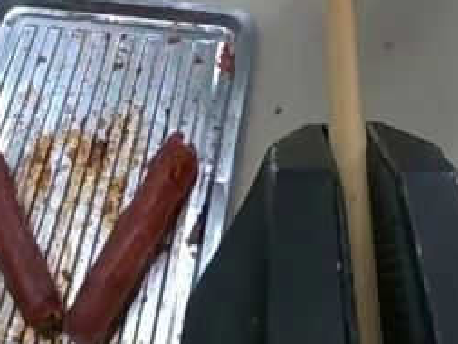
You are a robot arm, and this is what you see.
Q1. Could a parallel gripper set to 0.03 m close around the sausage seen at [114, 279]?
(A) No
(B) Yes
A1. (B) Yes

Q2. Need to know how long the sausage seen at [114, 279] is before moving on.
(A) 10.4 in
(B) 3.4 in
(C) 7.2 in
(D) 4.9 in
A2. (B) 3.4 in

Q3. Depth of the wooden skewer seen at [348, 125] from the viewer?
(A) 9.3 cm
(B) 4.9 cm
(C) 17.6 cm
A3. (A) 9.3 cm

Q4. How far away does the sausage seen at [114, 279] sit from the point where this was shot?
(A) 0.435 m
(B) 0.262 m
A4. (B) 0.262 m

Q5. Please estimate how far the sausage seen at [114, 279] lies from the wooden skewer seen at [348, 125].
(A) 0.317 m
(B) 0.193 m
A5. (B) 0.193 m

